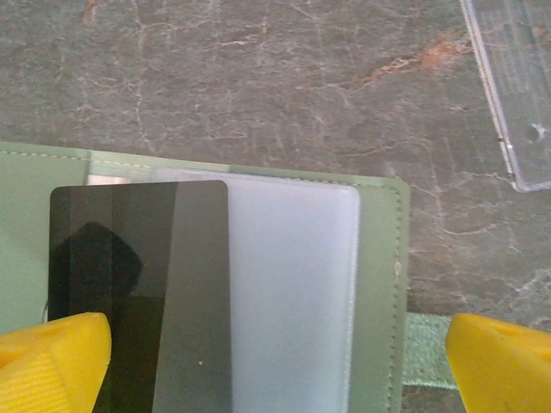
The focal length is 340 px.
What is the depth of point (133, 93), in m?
0.113
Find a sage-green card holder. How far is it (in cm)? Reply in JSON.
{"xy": [33, 169], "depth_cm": 10.9}
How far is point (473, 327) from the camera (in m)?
0.082
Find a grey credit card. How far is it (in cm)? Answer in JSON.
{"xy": [140, 249], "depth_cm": 9.8}
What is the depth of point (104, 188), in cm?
10.1
